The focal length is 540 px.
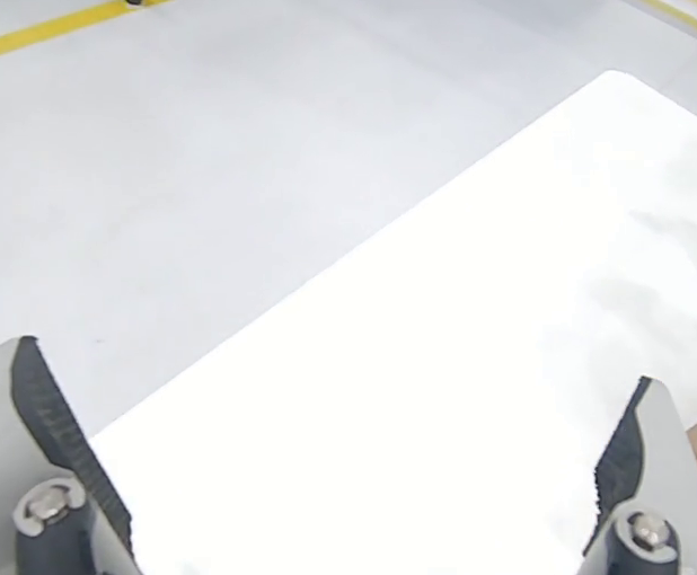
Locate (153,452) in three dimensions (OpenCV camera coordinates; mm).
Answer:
(-106, 89, 286)

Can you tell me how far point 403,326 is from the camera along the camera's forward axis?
1.226 ft

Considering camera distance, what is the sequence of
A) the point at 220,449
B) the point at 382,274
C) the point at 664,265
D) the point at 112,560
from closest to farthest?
the point at 112,560 < the point at 220,449 < the point at 382,274 < the point at 664,265

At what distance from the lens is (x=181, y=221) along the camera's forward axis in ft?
4.122

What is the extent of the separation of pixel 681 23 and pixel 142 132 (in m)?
2.577

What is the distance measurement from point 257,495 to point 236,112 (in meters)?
1.437

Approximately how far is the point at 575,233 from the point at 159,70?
1498mm

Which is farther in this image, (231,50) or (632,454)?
(231,50)

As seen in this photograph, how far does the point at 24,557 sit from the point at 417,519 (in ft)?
0.812

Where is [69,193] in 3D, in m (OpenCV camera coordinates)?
(-0.636, -0.213, 1.266)

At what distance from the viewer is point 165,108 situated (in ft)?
5.014

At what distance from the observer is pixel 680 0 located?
271.1 cm

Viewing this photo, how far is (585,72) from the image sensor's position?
6.809 ft

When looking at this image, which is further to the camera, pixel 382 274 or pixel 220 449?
pixel 382 274

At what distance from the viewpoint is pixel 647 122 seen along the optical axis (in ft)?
2.052

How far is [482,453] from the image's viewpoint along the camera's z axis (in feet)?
1.054

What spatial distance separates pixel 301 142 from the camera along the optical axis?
1517 mm

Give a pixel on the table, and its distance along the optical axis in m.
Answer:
[459, 318], 0.389 m
